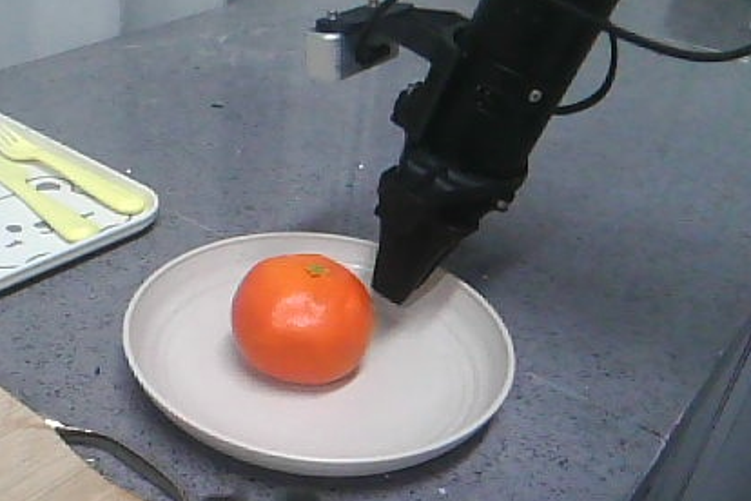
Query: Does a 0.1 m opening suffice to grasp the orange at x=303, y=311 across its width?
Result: Yep.
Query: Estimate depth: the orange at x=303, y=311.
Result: 0.427 m.
